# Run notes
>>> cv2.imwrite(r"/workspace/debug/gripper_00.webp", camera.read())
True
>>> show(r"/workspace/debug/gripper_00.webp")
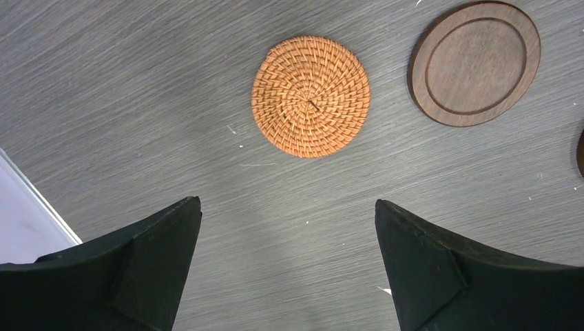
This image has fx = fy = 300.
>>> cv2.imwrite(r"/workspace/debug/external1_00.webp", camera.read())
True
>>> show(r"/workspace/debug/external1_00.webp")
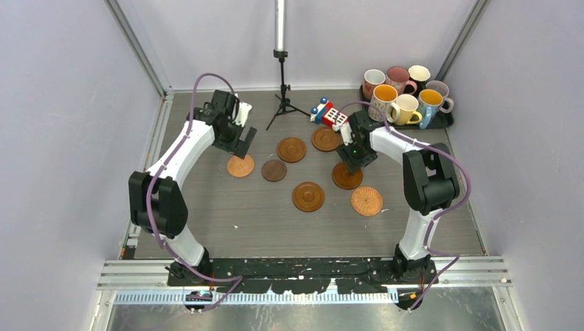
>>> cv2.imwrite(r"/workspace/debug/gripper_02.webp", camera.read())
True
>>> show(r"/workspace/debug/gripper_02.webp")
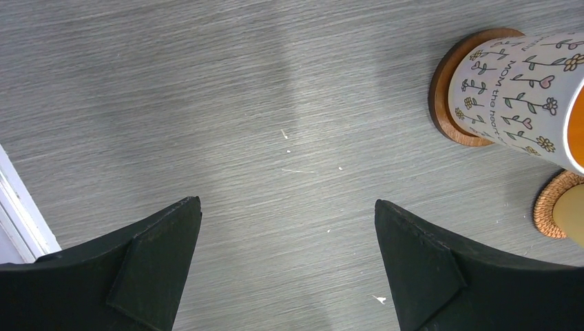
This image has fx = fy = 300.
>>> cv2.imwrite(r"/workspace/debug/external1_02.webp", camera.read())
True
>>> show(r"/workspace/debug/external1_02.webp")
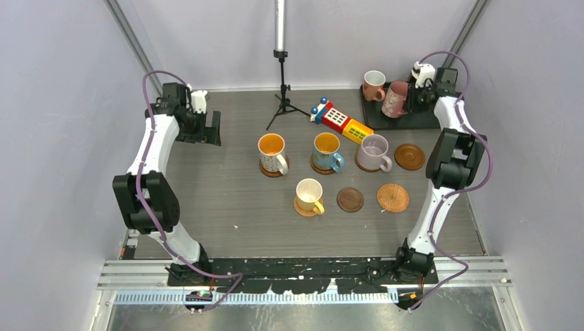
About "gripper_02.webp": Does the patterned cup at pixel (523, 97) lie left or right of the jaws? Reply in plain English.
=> The patterned cup at pixel (523, 97)? right.
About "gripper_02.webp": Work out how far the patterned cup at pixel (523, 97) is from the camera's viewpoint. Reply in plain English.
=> Depth: 0.194 m.
